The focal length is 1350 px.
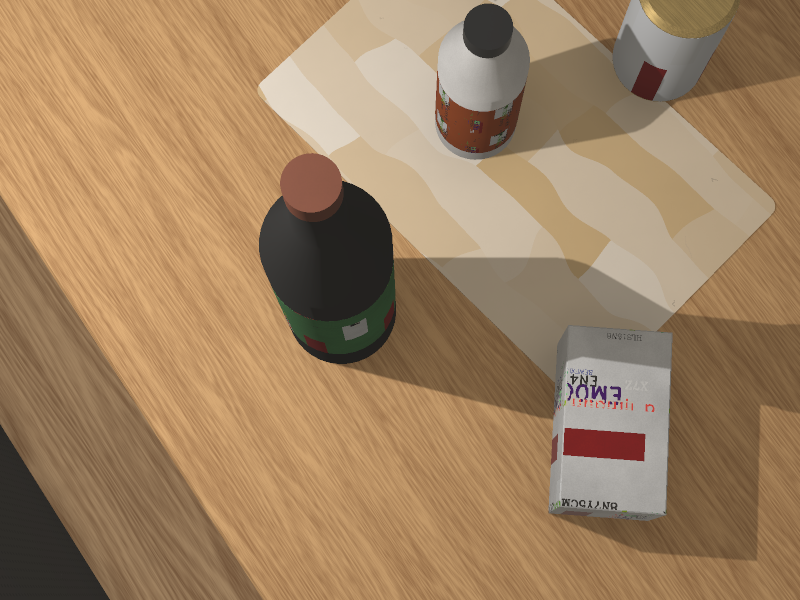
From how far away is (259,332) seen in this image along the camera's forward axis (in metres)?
0.946

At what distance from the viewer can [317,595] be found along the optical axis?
0.907 m

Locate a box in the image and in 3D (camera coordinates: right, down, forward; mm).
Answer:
(611,423), at (134, 78, 860)

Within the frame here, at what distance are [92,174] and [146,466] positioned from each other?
903mm

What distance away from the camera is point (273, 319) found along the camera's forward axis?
948mm

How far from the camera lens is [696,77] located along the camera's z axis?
0.949m

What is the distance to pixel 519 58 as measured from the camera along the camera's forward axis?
848 millimetres

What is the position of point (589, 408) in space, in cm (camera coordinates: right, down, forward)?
(12.1, 6.9, 86.2)

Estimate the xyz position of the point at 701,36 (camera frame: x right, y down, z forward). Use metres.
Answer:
(0.192, -0.168, 0.863)

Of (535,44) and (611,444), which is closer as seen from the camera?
(611,444)

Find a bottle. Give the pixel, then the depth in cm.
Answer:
(480,83), 84.5 cm

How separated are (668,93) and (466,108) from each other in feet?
0.563

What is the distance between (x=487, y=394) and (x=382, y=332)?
0.091 meters

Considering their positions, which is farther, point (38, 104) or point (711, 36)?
point (38, 104)

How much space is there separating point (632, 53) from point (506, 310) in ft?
0.644

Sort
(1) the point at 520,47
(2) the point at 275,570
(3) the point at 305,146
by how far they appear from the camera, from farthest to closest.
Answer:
(3) the point at 305,146
(2) the point at 275,570
(1) the point at 520,47

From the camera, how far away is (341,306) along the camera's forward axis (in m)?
0.759

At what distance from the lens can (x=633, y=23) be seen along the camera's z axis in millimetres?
898

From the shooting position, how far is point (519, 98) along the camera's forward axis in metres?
0.887
